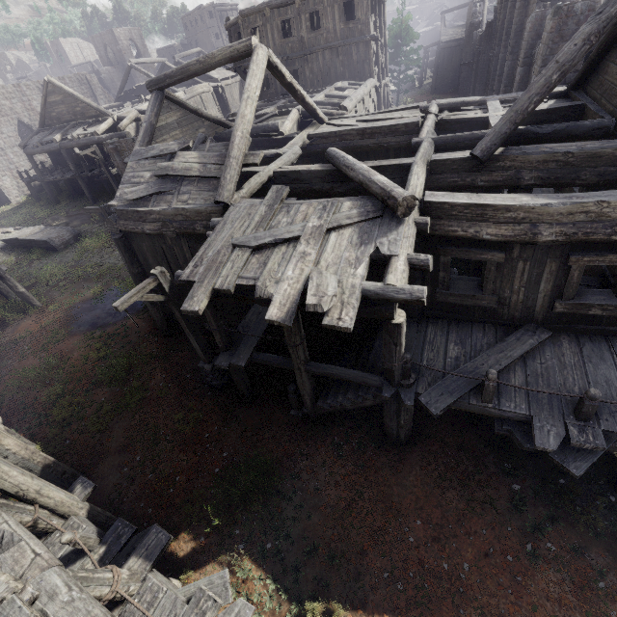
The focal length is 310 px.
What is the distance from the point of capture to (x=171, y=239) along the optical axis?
9820mm

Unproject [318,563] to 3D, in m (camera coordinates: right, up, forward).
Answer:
(0.22, -5.61, 6.79)

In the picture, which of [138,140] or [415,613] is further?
[138,140]

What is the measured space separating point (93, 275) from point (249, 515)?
16.9 m

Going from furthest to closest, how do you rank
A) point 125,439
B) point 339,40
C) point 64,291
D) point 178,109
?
point 339,40
point 64,291
point 178,109
point 125,439

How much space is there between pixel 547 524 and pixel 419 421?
126 inches

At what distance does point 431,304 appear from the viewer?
25.9ft

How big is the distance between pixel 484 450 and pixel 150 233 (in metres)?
11.4

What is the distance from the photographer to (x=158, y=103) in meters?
11.4

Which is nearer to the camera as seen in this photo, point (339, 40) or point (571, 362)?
point (571, 362)

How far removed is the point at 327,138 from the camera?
12.3m

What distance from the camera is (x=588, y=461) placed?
17.8 feet

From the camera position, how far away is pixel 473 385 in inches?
252

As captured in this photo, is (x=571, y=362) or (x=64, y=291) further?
(x=64, y=291)

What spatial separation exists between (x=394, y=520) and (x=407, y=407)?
284 cm

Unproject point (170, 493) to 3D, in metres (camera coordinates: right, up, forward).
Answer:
(-3.78, -5.05, 8.44)

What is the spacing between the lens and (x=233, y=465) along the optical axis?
793 cm

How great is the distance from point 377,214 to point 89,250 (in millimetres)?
21747

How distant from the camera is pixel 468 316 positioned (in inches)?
303

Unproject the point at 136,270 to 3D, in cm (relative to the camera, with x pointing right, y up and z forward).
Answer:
(-627, 139, 1123)

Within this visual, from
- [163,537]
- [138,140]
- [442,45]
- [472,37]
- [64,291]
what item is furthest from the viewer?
[442,45]

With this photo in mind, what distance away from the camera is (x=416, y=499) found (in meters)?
7.32

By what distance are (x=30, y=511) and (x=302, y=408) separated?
621cm
